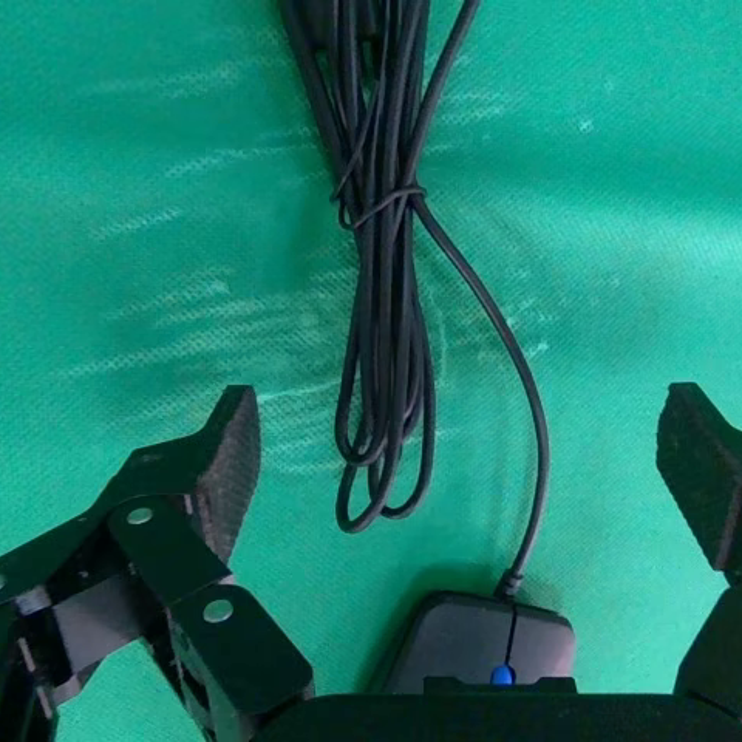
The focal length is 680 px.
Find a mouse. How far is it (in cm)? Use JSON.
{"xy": [481, 640], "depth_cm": 18.9}
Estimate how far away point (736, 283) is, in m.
0.191
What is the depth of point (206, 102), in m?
0.139
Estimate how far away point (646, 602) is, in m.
0.217
